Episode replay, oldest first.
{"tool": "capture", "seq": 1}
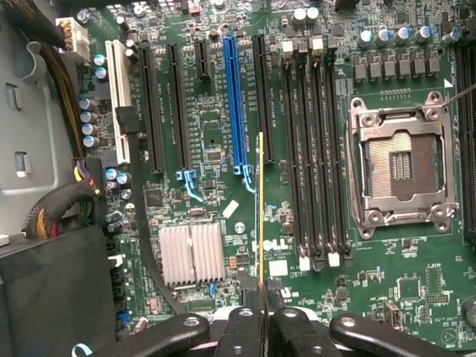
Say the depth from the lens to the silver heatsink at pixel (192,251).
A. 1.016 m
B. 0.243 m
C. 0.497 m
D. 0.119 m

B

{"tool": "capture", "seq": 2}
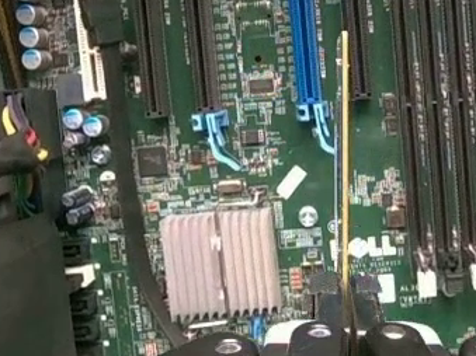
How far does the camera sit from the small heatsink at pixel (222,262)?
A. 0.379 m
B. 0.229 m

B

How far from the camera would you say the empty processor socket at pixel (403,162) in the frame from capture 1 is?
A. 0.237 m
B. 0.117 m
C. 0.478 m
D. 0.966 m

A

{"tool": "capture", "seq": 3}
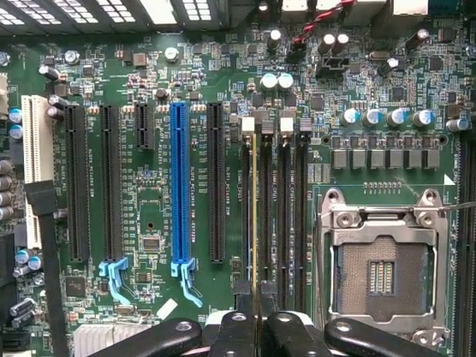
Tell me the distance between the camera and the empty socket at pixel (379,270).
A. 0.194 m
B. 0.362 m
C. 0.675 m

A

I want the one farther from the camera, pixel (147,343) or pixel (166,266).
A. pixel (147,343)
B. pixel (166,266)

B

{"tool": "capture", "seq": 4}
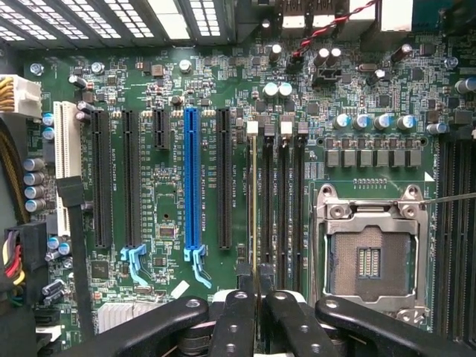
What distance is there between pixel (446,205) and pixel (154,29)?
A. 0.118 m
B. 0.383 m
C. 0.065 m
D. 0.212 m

D

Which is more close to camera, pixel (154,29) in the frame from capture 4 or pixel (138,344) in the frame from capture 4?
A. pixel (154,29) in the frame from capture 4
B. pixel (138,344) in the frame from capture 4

B

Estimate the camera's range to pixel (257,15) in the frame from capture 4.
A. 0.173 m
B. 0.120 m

A

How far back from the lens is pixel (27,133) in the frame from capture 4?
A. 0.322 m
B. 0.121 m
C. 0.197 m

C

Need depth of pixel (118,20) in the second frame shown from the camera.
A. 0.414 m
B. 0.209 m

B

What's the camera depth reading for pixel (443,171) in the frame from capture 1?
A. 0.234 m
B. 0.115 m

A

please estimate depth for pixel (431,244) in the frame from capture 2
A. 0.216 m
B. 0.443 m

A

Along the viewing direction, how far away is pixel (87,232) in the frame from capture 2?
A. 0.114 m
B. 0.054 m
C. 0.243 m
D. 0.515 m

C

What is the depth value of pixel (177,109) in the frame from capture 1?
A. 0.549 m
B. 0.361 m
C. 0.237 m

C

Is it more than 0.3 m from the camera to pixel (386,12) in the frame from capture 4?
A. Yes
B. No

B

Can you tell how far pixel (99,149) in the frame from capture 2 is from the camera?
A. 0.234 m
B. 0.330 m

A

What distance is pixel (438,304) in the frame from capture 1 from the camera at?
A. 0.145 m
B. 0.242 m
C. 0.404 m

B

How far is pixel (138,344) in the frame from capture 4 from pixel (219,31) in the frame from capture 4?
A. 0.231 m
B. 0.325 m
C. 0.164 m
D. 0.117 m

C

